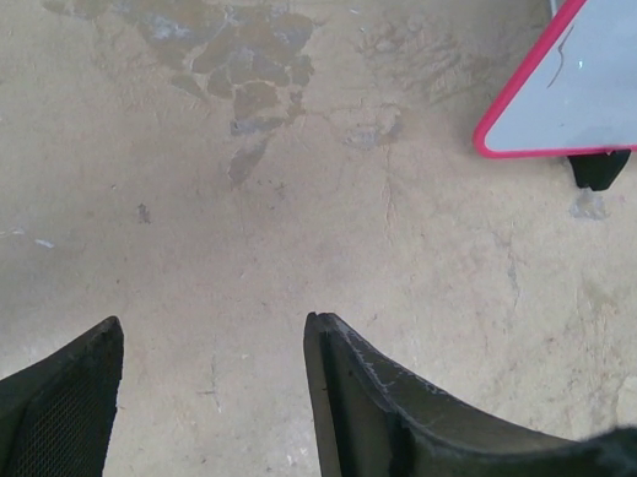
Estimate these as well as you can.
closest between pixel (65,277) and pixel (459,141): pixel (65,277)
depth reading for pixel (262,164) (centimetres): 30.5
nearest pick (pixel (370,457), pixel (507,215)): pixel (370,457)
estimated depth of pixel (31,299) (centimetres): 25.1
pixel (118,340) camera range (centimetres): 13.2
